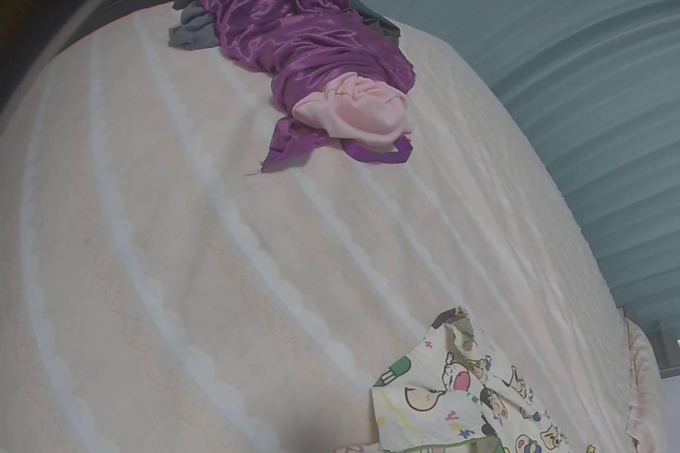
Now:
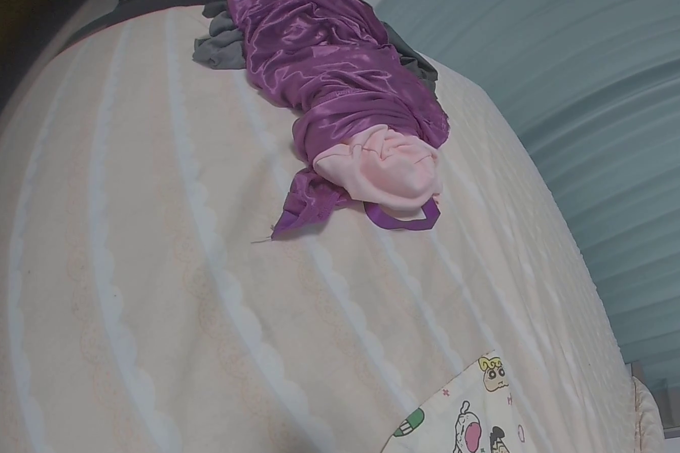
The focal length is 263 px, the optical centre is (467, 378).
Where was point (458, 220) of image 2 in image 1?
[431, 155]
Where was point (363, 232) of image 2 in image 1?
[342, 164]
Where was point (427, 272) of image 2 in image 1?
[405, 197]
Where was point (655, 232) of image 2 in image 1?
[636, 172]
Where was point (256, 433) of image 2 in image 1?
[255, 324]
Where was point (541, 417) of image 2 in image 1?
[530, 335]
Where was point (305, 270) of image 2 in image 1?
[293, 194]
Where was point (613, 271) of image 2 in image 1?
[598, 214]
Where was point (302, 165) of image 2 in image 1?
[282, 114]
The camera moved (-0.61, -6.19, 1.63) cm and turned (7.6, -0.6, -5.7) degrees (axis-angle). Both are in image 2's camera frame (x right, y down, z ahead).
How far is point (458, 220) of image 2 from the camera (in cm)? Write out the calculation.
In image 1: (431, 155)
Lens distortion: too large to triangulate
Depth: about 33.7 cm
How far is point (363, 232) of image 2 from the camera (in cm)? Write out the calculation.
In image 1: (342, 164)
Lens distortion: too large to triangulate
Depth: about 21.8 cm
